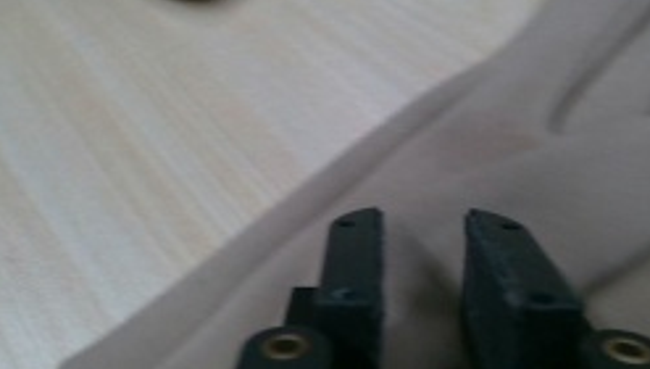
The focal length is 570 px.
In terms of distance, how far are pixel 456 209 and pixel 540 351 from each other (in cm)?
3.6

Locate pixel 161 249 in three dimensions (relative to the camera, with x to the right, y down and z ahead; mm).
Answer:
(-39, 16, 141)

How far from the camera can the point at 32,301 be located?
13.9 cm

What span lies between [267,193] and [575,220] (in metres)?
0.077

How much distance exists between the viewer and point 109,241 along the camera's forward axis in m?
0.144

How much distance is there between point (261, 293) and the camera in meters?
0.109

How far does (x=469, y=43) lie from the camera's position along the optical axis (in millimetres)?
160

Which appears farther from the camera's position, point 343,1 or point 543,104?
point 343,1

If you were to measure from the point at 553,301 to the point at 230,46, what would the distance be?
0.128 m

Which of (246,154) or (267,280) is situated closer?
(267,280)

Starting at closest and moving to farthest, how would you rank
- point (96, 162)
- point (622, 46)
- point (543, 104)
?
point (543, 104) < point (622, 46) < point (96, 162)

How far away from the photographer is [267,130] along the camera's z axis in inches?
6.08

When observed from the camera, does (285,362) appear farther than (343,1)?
No

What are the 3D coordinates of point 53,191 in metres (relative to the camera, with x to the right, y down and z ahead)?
(-0.070, 0.002, 0.154)

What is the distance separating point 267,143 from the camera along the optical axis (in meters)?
0.152

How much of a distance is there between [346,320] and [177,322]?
53mm

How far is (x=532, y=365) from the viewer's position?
0.068 meters

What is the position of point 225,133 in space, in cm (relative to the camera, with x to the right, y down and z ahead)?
(-2.6, -1.3, 15.5)

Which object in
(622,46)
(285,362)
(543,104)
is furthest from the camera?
(622,46)

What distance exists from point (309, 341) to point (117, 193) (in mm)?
99

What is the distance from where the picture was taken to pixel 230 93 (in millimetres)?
162

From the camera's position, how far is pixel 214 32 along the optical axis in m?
0.173
